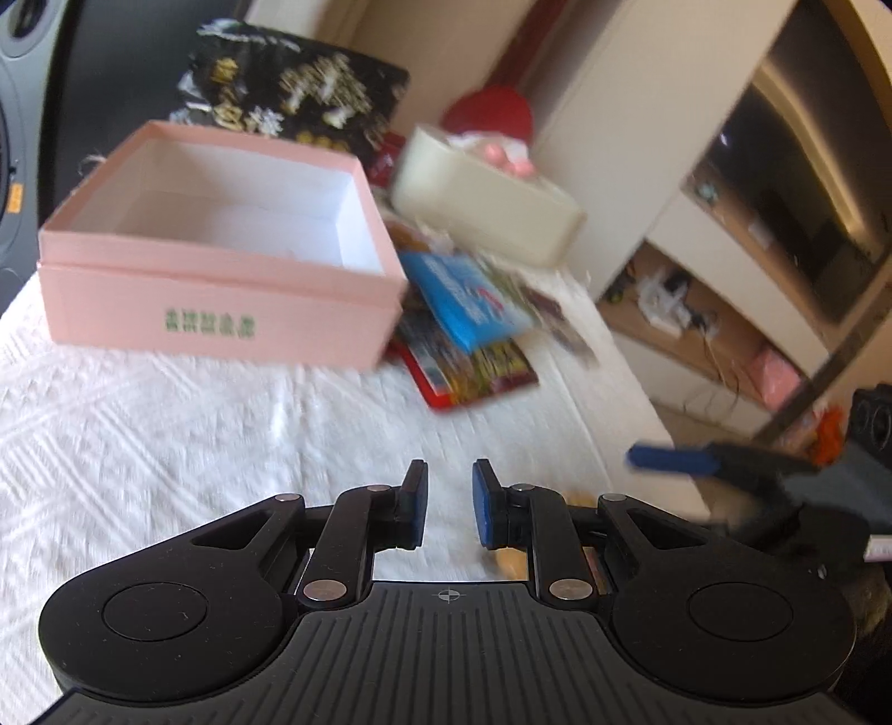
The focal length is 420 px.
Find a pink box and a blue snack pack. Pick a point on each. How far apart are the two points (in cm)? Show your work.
Pink box: at (280, 262), depth: about 17.7 cm
Blue snack pack: at (472, 310), depth: about 28.1 cm
Gap in the image plane: about 9.4 cm
Depth gap = 28.1 - 17.7 = 10.4 cm
Total distance = sqrt(gap in the image plane^2 + depth gap^2) = sqrt(9.4^2 + 10.4^2) = 14.0 cm
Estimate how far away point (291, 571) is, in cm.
7.4
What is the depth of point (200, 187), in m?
0.287
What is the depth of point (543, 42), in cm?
94.7
